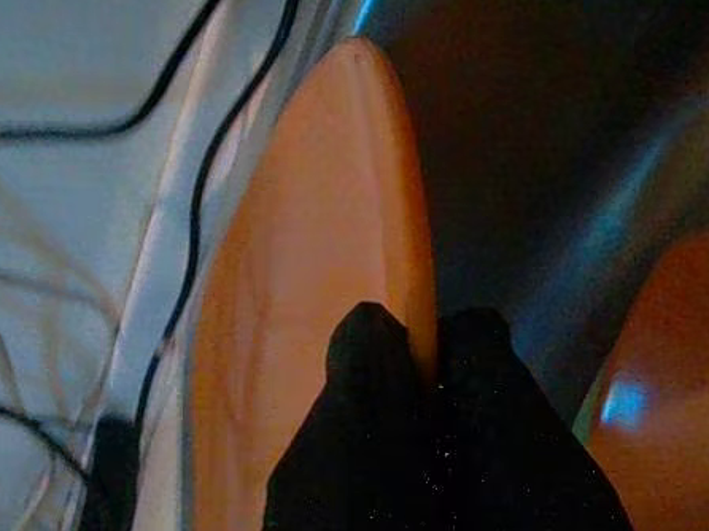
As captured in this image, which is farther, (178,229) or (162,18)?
(178,229)

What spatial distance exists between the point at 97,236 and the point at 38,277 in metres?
0.048

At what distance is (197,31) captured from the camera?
32.3 centimetres

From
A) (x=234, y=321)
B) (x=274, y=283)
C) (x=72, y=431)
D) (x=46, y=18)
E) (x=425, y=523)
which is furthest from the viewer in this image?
(x=72, y=431)

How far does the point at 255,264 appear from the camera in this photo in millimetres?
227

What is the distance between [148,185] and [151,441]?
0.184 meters

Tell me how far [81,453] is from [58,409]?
0.152ft

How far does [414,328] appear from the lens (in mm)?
89

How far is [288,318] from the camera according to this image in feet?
0.644

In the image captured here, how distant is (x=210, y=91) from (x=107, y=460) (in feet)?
0.954

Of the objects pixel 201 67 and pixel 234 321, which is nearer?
pixel 234 321

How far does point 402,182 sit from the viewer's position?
0.099m

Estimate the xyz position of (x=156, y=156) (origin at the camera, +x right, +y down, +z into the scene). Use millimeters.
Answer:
(-114, -62, 372)

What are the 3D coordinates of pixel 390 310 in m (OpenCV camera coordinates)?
(0.005, 0.007, 0.092)

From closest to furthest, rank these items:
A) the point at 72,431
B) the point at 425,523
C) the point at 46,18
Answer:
the point at 425,523 < the point at 46,18 < the point at 72,431

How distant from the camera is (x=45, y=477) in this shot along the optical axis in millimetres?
511

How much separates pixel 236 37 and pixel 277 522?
299 millimetres

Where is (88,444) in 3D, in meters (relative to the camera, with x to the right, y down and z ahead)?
(-0.201, 0.135, 0.483)

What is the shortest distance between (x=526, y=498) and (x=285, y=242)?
14.9 cm

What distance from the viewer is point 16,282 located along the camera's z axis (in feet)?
1.322

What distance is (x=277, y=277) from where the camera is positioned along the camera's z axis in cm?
20.7

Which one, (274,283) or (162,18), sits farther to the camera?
(162,18)

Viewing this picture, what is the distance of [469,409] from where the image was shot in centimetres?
7.2
